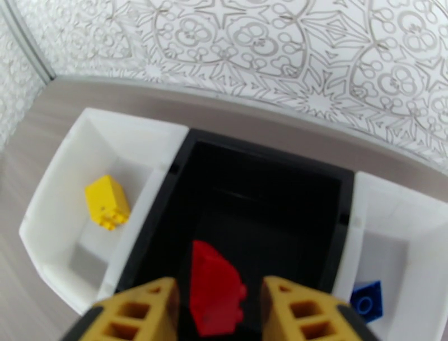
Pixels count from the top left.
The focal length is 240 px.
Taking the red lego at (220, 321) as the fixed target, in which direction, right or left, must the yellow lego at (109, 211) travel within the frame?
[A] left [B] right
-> B
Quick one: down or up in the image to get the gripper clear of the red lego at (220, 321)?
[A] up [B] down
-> A
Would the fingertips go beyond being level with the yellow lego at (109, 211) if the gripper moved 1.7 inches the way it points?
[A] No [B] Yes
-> A
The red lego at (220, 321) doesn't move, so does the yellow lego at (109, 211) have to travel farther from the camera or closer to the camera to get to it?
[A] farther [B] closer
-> B
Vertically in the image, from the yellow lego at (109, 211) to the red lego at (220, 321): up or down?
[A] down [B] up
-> A
